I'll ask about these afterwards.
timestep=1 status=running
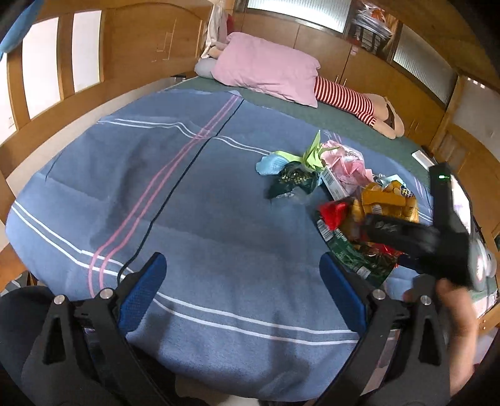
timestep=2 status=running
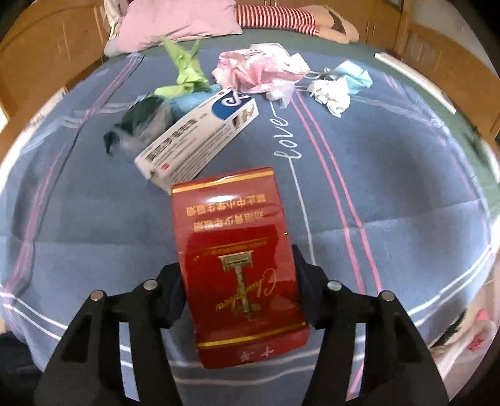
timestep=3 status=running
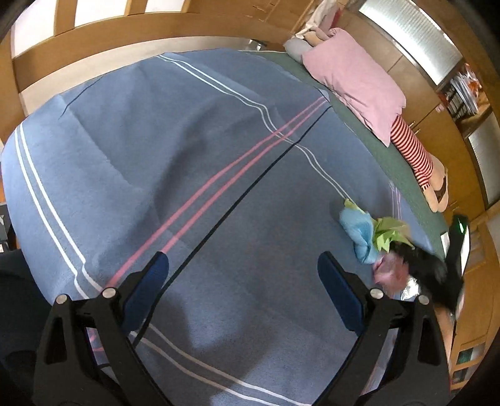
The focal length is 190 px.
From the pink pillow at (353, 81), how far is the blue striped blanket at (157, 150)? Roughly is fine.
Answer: roughly 76 cm
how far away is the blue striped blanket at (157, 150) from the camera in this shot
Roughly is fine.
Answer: roughly 19 cm
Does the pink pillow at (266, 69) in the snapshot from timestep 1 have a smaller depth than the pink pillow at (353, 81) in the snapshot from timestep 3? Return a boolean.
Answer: false
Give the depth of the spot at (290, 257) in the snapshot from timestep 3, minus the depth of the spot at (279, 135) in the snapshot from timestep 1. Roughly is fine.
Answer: -25 cm
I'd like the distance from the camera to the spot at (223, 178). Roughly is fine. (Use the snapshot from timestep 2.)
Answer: roughly 10 cm
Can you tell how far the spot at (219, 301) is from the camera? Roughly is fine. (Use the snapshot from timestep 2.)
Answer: roughly 8 cm
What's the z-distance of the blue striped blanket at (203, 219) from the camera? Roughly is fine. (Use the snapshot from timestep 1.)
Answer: roughly 24 cm
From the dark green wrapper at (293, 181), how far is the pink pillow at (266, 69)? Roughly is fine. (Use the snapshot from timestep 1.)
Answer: roughly 72 cm
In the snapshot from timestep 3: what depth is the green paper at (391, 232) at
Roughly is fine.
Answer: roughly 21 cm
